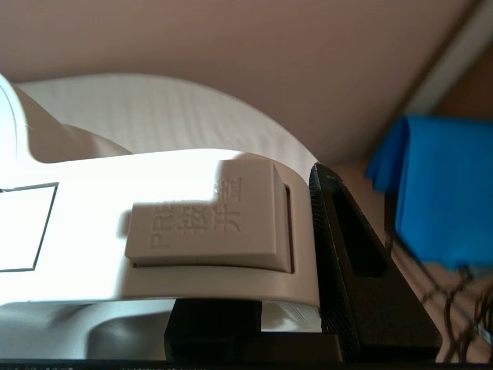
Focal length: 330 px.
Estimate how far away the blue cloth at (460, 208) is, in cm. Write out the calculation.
True span ≈ 25.2 cm
Endpoints: (455, 266), (469, 121)
Span in the image = √((469 − 455)² + (266 − 121)²) = 146 px
Distance from the camera = focal length × true span ÷ span in the image = 330 × 25.2 ÷ 146 = 57.0 cm
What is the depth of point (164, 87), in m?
0.425
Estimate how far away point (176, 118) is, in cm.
39.8
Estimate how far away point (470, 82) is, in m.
0.534
